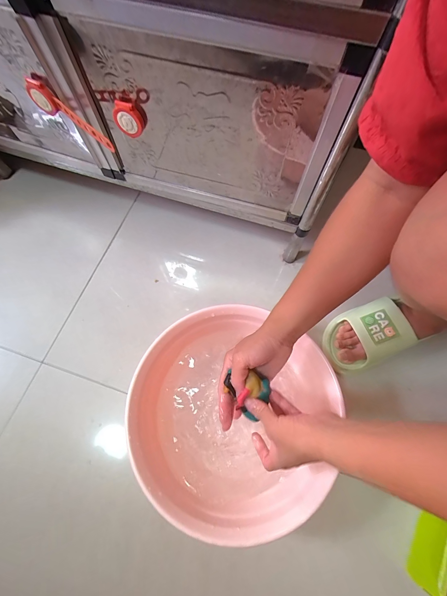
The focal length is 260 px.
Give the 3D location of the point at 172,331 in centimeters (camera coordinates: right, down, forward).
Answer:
(-8.5, 5.5, 43.1)

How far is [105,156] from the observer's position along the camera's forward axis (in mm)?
476

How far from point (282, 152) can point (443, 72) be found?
20.7 centimetres

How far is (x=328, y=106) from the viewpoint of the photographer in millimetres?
296

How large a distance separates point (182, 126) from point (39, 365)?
50.2 centimetres

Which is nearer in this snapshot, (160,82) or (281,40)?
(281,40)

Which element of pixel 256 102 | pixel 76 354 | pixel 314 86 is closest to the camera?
pixel 314 86

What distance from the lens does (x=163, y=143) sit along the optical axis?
1.373 feet

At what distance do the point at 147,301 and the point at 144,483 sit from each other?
0.333 metres

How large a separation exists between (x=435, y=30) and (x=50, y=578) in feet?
2.520

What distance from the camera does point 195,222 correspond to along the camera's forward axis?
2.103ft

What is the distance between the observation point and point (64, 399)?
51.0 cm

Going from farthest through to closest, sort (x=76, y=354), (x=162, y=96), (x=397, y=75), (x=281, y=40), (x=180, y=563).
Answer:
(x=76, y=354), (x=180, y=563), (x=162, y=96), (x=281, y=40), (x=397, y=75)

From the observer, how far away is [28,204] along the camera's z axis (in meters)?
0.664

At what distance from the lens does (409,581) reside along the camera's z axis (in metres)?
0.400

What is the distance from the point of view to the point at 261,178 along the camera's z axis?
419 millimetres

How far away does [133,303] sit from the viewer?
56.9 cm

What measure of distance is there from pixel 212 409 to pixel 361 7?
50.7 cm

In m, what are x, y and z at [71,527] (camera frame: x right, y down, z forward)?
(-0.253, 0.383, 0.438)

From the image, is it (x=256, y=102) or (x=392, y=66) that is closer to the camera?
(x=392, y=66)

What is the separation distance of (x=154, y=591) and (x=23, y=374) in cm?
42.4

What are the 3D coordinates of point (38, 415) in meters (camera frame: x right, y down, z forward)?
(-0.355, 0.226, 0.502)

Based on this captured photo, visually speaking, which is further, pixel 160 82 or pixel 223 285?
pixel 223 285
